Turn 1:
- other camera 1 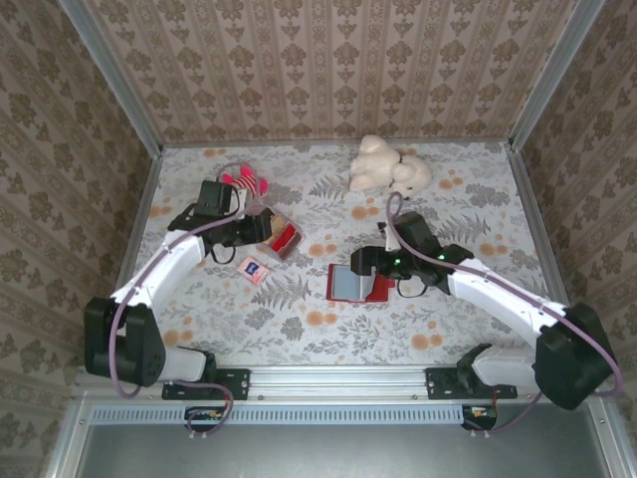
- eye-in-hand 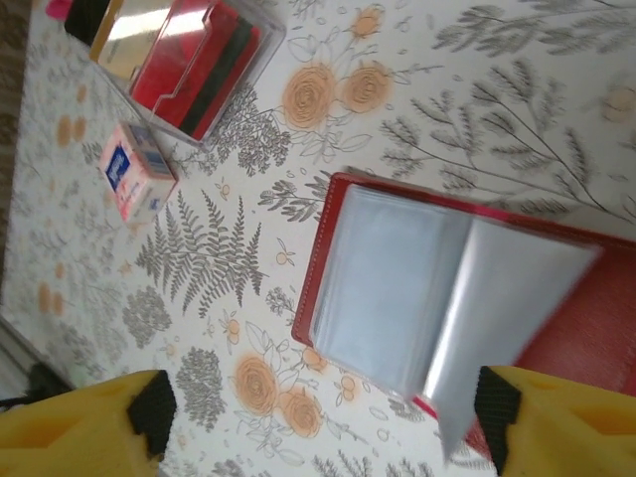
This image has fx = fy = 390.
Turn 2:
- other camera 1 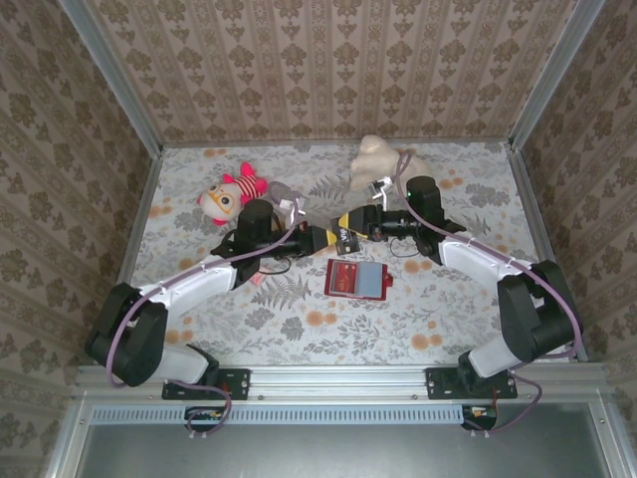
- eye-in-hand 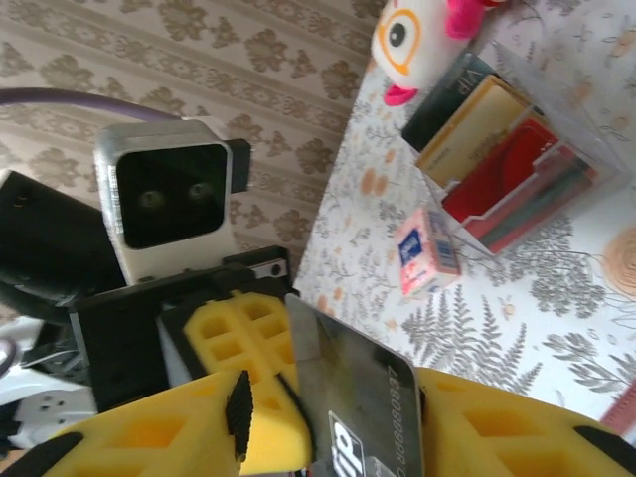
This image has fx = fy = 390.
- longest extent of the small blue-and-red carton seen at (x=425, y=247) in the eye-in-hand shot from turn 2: 79 millimeters
